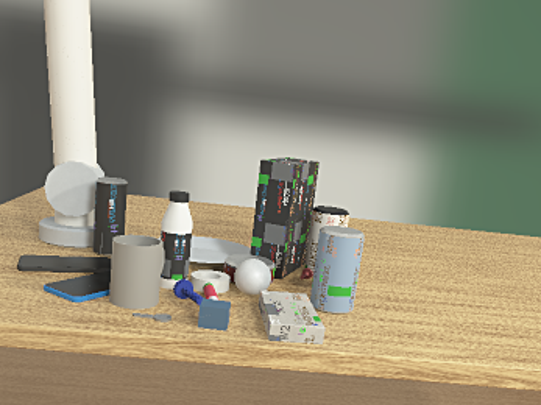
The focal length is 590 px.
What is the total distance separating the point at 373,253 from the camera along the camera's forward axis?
131.5cm

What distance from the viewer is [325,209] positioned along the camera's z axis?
1050 mm

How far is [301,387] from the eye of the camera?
104.67 inches

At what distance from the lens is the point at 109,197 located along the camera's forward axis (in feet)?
3.313

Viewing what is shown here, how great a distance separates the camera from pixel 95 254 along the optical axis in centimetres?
103.5

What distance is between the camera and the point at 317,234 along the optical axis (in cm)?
104.6

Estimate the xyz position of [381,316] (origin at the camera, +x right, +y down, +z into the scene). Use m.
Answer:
(0.165, 0.173, 0.876)

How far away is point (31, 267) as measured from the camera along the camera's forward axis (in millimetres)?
895

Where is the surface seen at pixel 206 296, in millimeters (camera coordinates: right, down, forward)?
(-92, 137, 843)

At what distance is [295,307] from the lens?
0.800 metres

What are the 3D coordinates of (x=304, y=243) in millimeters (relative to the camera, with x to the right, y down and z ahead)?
(65, 80, 1117)

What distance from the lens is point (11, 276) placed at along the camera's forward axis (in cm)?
86.3
